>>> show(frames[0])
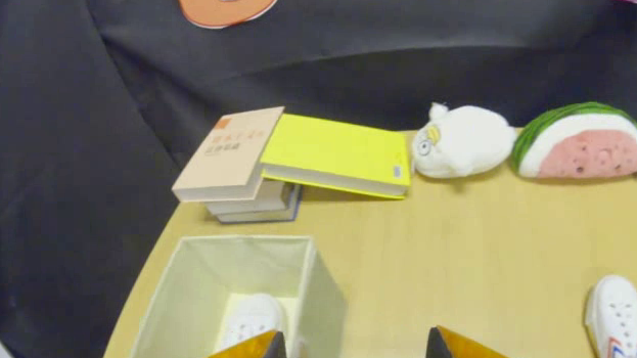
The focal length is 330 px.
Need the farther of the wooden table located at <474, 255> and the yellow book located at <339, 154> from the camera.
the yellow book
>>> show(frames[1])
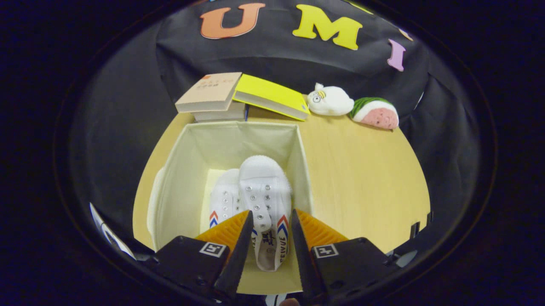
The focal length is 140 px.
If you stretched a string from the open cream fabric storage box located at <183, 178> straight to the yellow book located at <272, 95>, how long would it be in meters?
roughly 0.373 m
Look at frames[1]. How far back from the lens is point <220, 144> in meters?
roughly 0.247 m
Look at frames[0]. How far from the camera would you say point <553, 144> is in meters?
roughly 0.463 m
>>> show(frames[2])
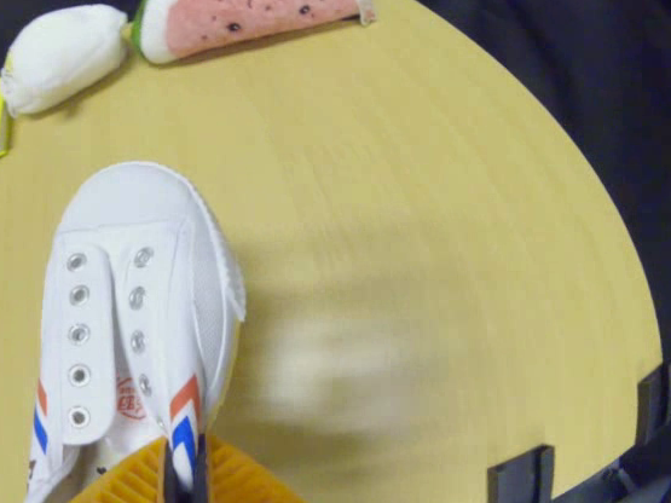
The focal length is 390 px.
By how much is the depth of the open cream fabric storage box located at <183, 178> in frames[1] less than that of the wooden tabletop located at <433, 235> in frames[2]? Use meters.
0.110 m
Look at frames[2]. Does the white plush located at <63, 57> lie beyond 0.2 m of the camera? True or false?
true
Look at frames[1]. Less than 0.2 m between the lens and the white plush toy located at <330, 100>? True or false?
false
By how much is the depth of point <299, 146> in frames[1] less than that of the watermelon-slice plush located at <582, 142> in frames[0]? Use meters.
0.236 m
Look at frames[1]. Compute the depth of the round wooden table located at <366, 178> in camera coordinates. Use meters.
roughly 0.340 m
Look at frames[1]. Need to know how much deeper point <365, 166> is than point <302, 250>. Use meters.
roughly 0.293 m
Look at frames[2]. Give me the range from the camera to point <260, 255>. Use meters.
roughly 0.297 m
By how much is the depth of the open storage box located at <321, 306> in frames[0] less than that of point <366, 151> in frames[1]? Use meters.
0.065 m
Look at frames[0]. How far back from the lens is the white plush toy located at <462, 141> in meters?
roughly 0.525 m
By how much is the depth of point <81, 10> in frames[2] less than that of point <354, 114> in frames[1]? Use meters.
0.160 m
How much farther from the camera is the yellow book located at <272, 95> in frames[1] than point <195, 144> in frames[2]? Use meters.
0.056 m
